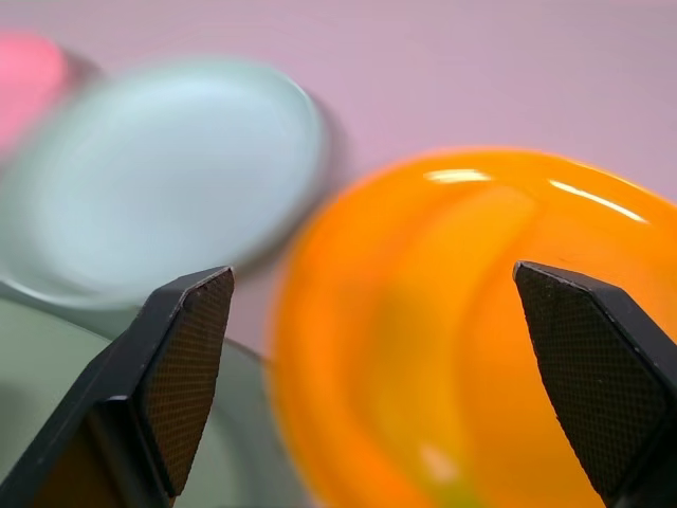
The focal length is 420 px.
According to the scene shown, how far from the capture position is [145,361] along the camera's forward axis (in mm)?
61

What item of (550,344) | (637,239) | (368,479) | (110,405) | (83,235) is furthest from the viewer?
(83,235)

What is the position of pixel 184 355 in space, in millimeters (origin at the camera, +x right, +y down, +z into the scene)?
(-25, 17, 71)

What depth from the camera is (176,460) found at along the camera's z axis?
68 millimetres

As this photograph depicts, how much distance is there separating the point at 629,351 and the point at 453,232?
0.139 m

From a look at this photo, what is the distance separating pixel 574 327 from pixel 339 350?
0.108 metres

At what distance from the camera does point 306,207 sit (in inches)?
8.88

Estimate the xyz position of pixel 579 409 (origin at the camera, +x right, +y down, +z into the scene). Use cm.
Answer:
(4.6, 2.9, 7.7)

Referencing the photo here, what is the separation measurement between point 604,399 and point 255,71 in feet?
0.938

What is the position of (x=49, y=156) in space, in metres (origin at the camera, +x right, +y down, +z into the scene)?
(-0.179, -0.062, 0.261)

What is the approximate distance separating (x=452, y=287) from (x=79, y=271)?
189mm

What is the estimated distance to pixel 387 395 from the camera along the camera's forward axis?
16.4 centimetres

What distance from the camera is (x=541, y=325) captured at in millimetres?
92

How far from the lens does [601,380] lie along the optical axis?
0.232ft

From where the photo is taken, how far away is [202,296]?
8.1 centimetres

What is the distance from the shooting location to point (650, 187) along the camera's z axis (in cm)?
21.2

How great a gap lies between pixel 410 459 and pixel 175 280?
0.371 ft

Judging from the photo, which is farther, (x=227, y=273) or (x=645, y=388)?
(x=227, y=273)

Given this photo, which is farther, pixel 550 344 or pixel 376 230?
pixel 376 230

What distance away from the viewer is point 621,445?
0.066 metres

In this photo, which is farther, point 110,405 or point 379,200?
point 379,200

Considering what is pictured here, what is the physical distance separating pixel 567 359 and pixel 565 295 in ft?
0.040

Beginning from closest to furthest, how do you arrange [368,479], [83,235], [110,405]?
[110,405]
[368,479]
[83,235]
